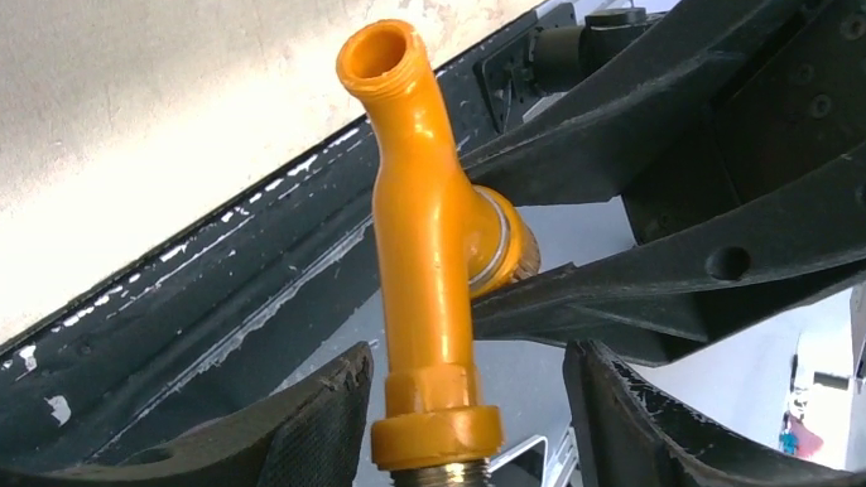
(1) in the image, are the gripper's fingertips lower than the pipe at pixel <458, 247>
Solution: yes
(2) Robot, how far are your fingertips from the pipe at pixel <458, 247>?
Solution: roughly 3.8 centimeters
